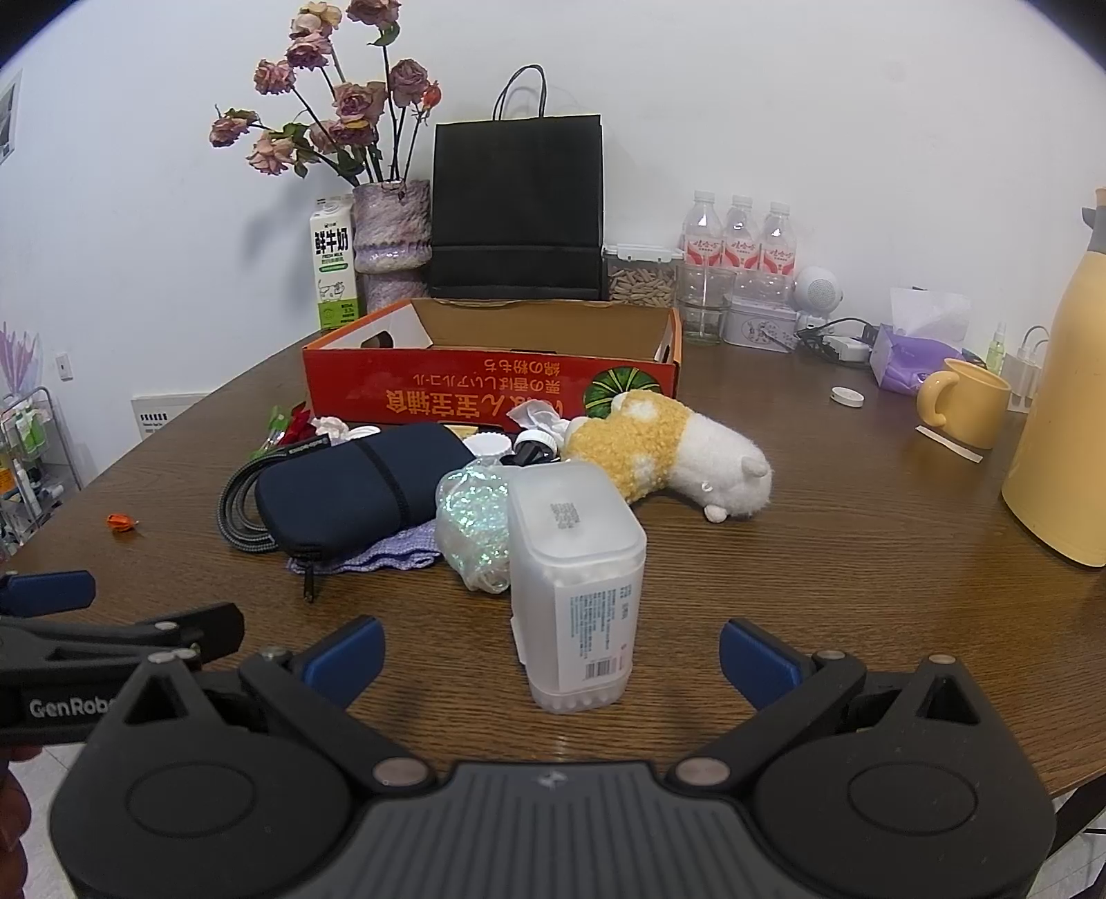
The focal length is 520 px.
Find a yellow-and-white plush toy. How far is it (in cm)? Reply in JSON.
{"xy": [650, 445], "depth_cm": 31.8}
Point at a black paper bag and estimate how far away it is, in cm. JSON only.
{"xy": [516, 223], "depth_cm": 68.1}
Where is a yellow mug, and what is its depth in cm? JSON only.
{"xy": [961, 401], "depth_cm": 44.0}
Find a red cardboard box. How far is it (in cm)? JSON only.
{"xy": [416, 360], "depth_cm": 40.4}
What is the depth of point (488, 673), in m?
0.224
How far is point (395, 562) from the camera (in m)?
0.281
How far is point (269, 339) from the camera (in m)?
0.944
